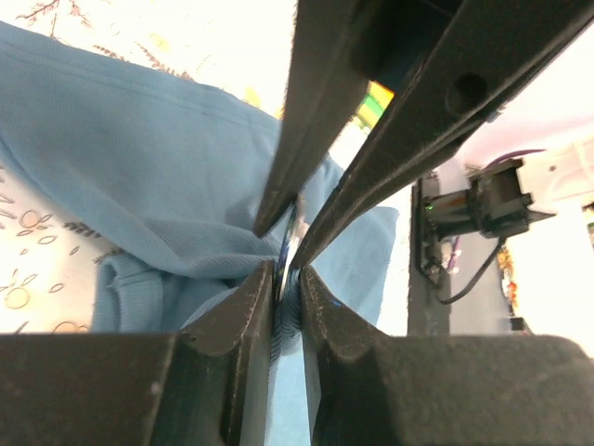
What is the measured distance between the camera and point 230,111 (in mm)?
269

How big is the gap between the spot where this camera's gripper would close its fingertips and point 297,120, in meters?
0.07

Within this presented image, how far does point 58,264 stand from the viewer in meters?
0.16

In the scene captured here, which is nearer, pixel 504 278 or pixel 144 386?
pixel 144 386

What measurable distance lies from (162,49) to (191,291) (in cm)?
15.9

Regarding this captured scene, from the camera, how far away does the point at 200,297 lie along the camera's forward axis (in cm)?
18.3

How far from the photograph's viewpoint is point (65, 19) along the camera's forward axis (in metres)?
0.19

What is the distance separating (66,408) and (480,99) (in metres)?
0.09

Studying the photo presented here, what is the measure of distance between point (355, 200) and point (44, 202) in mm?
142

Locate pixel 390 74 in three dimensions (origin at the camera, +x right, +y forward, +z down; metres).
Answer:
(0.034, 0.123, -0.052)

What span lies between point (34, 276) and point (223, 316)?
0.372 ft

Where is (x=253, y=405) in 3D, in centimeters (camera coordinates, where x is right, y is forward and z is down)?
(-0.7, 7.2, 3.6)

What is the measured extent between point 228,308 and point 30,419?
6.6 centimetres

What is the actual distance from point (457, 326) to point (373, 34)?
534 millimetres

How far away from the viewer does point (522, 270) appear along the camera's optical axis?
95.4 cm

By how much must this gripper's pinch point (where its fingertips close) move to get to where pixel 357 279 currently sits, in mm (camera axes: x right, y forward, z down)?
(62, 177, 29)

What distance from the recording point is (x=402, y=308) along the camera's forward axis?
0.41 m

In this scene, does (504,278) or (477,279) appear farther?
(504,278)

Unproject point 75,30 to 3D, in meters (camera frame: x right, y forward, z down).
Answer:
(-0.114, 0.192, -0.105)

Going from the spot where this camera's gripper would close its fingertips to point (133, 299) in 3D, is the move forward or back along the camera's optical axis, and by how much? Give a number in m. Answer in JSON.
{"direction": "forward", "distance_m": 0.021}

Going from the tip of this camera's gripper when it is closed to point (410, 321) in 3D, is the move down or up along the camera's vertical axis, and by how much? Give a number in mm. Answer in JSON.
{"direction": "down", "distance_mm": 93}

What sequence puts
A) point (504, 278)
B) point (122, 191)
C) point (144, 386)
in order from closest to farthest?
point (144, 386) < point (122, 191) < point (504, 278)

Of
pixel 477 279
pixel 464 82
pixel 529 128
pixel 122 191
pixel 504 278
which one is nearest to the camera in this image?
pixel 464 82

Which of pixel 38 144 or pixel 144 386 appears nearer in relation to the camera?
pixel 144 386

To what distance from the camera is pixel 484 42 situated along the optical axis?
0.07 meters

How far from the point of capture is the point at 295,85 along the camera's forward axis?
102 millimetres

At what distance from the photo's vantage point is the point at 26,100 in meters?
0.17
